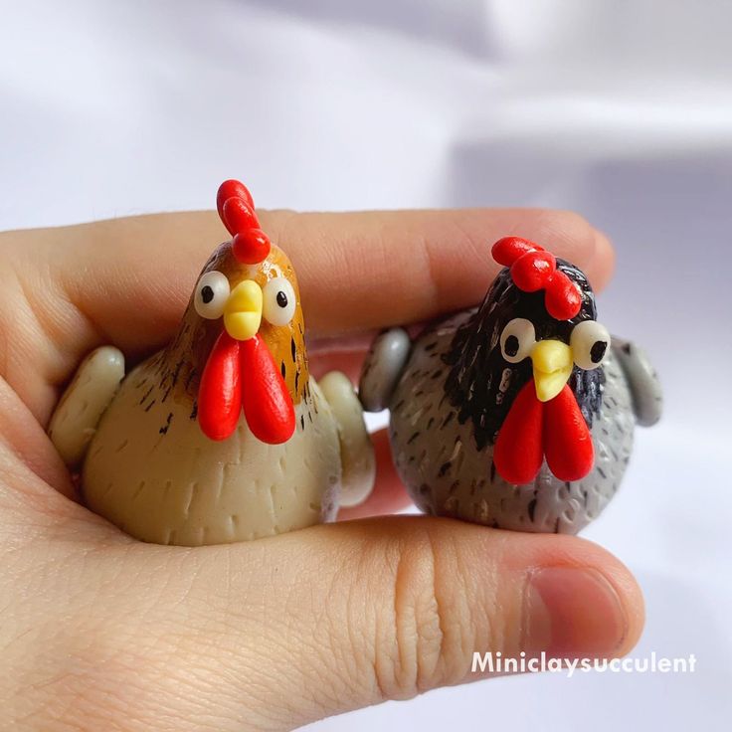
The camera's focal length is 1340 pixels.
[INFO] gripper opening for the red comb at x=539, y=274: 7 millimeters
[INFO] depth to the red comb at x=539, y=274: 211 millimeters
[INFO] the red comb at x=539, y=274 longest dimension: 17 millimeters
